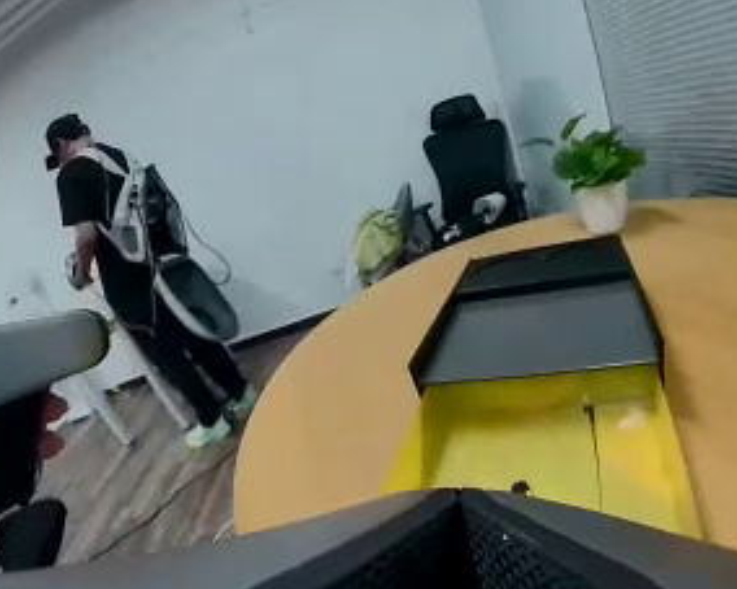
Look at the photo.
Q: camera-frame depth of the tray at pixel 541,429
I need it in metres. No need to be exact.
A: 0.29 metres.
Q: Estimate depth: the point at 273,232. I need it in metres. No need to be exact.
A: 2.72 metres.
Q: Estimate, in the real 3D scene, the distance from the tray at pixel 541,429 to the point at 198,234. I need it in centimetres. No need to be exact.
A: 286 centimetres.
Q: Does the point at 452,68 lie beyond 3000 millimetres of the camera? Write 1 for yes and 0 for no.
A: 0
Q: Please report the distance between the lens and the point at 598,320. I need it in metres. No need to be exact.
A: 0.30 metres.
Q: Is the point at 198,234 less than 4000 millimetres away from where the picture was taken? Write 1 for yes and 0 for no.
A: 1
